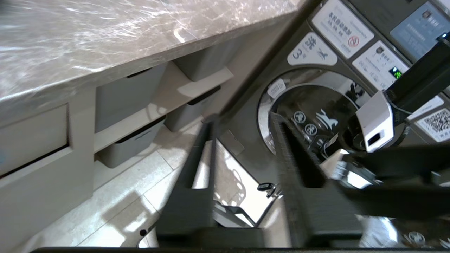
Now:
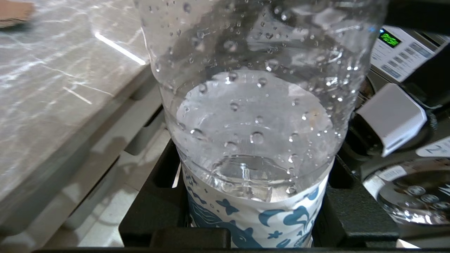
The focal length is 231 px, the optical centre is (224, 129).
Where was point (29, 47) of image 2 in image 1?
[165, 3]
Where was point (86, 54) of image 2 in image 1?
[192, 16]
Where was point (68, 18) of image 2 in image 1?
out of view
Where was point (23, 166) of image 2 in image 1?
[151, 51]
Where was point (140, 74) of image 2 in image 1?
[217, 38]
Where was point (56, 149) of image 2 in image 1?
[166, 51]
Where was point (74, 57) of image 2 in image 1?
[185, 15]
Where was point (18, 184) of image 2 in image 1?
[148, 57]
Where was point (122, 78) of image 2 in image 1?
[207, 34]
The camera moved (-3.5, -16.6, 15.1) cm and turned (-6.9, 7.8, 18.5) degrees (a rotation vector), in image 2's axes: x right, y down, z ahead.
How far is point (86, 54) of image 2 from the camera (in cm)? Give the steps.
Match in image 1: (192, 16)
Lens distortion: small
Corrected for the turn = (192, 16) rotated by (6.9, -7.8, -18.5) degrees = (113, -2)
Parallax in y = -2 − 54 = -56 px
Pixels from centre = -2 − 129 = -131 px
Depth = (focal length × move down − pixels from centre × move ahead) / parallax = (231 × (-16.6) − (-131) × 15.1) / (-56) = (-3834.6 − (-1978.1)) / (-56) = -1856.5 / (-56) = 33.2 cm
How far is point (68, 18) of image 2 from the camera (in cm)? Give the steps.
Match in image 1: out of view, so can't triangulate
Depth by eye ≈ 34.6 cm
